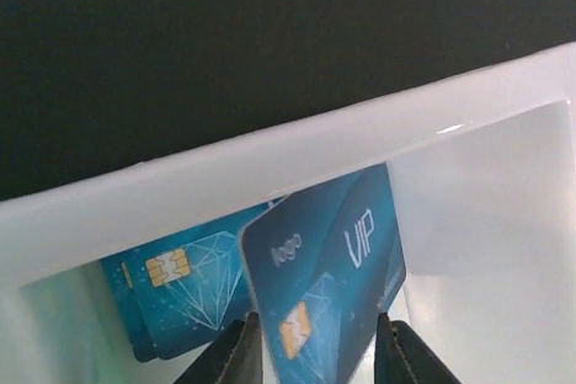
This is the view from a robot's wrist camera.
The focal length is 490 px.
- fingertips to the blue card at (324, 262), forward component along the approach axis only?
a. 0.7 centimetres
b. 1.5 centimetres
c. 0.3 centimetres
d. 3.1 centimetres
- d
